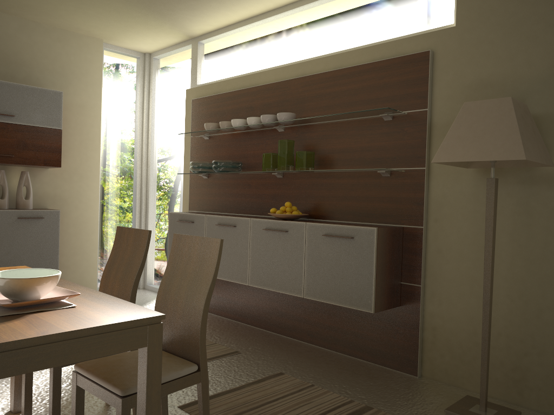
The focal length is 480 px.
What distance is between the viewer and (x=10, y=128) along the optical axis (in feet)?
15.1

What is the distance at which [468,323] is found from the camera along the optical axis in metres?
3.11

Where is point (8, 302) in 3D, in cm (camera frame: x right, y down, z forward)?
(-96, 34, 172)

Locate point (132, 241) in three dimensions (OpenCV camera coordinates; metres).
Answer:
(-0.80, 0.19, 2.65)

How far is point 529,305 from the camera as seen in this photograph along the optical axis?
2859 mm

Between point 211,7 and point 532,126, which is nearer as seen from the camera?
point 532,126

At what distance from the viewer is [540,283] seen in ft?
9.24

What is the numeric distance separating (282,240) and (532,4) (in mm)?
2270

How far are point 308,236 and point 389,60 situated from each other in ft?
4.65

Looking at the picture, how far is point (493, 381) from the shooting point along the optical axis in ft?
9.85

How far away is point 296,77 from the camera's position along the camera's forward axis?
163 inches

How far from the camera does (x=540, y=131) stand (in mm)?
2828

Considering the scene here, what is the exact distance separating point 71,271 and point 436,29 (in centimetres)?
447

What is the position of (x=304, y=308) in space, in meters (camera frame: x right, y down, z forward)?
(0.23, 0.86, 4.04)

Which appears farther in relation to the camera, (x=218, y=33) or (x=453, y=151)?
(x=218, y=33)

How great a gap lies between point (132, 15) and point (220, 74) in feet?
3.37

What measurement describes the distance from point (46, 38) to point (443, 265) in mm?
4627

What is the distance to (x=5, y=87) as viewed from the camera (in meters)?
4.57

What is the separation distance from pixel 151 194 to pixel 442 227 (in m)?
3.93

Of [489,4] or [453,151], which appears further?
[489,4]

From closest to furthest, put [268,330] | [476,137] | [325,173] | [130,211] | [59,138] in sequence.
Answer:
1. [476,137]
2. [325,173]
3. [268,330]
4. [59,138]
5. [130,211]

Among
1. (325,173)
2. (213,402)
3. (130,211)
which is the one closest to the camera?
(213,402)

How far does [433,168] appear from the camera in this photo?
3294 millimetres
